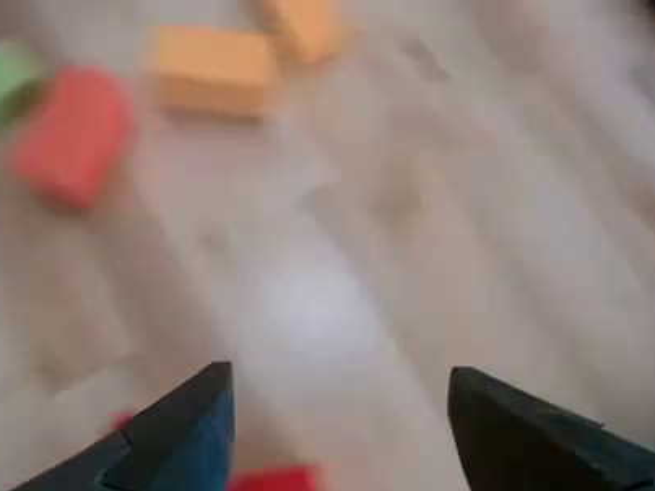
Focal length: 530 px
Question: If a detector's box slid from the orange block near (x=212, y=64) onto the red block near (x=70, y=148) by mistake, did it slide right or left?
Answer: Left.

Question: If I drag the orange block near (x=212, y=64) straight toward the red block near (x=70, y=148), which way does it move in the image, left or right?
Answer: Left.

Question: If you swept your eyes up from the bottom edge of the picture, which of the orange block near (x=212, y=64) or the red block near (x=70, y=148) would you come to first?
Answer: The red block.

